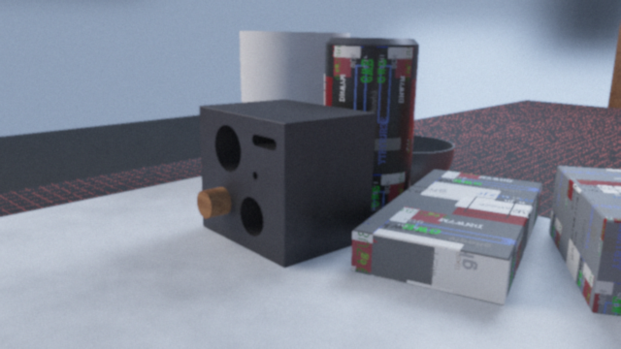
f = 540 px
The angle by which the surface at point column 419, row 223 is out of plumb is 90 deg.
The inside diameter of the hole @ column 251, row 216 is 23 millimetres.
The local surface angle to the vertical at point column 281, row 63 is 1 deg.
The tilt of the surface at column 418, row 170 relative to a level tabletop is 75 deg.
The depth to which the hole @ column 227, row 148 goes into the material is 15 millimetres.
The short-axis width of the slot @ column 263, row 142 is 6 millimetres.
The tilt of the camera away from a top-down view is 76 deg.
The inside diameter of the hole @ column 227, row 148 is 28 millimetres.
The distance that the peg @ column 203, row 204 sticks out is 14 millimetres.
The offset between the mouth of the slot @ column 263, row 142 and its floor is 13 millimetres.
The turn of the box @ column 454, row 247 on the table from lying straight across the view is 62 deg.
